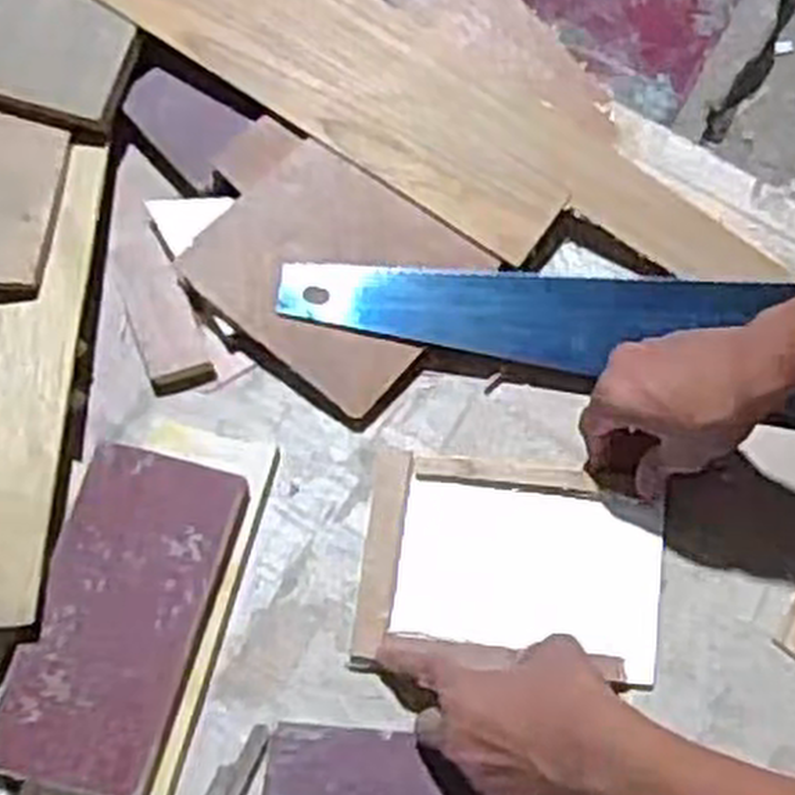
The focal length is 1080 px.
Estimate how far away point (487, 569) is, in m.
0.671
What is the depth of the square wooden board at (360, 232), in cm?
70.4
